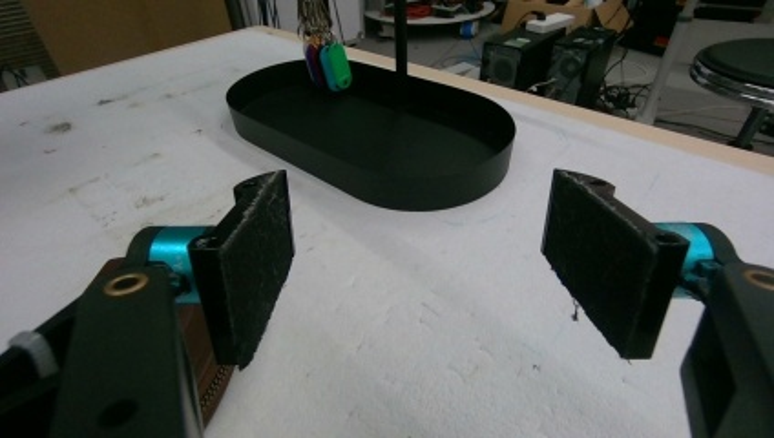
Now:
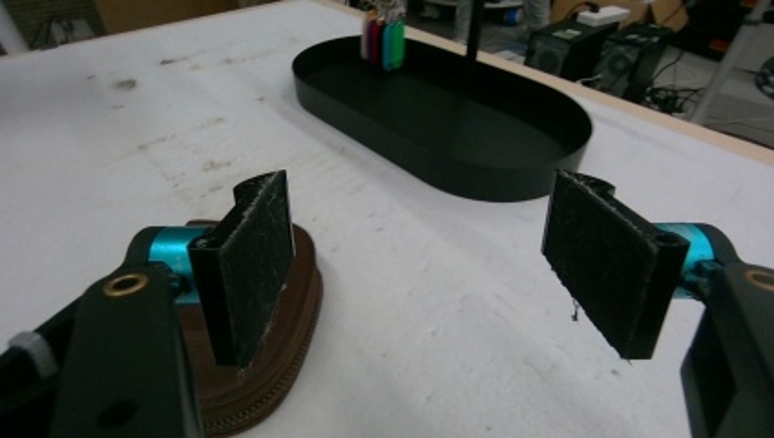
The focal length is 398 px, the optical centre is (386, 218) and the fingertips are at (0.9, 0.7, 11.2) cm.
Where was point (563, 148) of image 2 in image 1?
[492, 152]
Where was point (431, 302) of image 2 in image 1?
[358, 316]
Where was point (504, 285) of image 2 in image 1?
[431, 292]
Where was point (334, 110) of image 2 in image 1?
[270, 136]
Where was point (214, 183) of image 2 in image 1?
[145, 219]
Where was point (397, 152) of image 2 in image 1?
[331, 171]
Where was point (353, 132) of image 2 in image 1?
[288, 156]
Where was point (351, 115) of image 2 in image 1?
[283, 139]
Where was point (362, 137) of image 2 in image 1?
[297, 160]
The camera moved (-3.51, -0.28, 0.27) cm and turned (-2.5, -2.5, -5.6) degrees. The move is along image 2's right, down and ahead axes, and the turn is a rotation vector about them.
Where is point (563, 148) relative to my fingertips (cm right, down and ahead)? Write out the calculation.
In image 1: (492, 152)
Lens distortion: small
Without the rotation = (492, 152) rotated by (2.5, 2.5, 5.6) degrees = (519, 145)
Parallax in x = 519 − 563 = -44 px
Pixels from centre = 519 − 386 = 133 px
Depth = (focal length × move right − pixels from centre × move ahead) / parallax = (398 × (-3.51) − 133 × 0.27) / (-44) = (-1396.98 − 35.91) / (-44) = -1432.89 / (-44) = 32.6 cm
Right of the camera = (x − centre x) × depth / focal length = (563 − 386) × 32.6 / 398 = 14.5 cm
Down from the camera = (y − centre y) × depth / focal length = (148 − 218) × 32.6 / 398 = -5.7 cm
From the fingertips = (right, down, depth) − fingertips = (14.5, -5.7, 32.6) − (0.9, 0.7, 11.2) = (13.6, -6.4, 21.4) cm
Would the fingertips close on that exact spot? no
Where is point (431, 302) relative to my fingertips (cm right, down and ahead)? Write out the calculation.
In image 1: (358, 316)
Lens distortion: small
Without the rotation = (358, 316) rotated by (2.5, 2.5, 5.6) degrees = (367, 295)
Parallax in x = 367 − 431 = -64 px
Pixels from centre = 367 − 386 = -19 px
Depth = (focal length × move right − pixels from centre × move ahead) / parallax = (398 × (-3.51) − (-19) × 0.27) / (-64) = (-1396.98 − (-5.13)) / (-64) = -1391.85 / (-64) = 21.7 cm
Right of the camera = (x − centre x) × depth / focal length = (431 − 386) × 21.7 / 398 = 2.5 cm
Down from the camera = (y − centre y) × depth / focal length = (302 − 218) × 21.7 / 398 = 4.6 cm
From the fingertips = (right, down, depth) − fingertips = (2.5, 4.6, 21.7) − (0.9, 0.7, 11.2) = (1.6, 3.9, 10.5) cm
Would the fingertips close on that exact spot? no
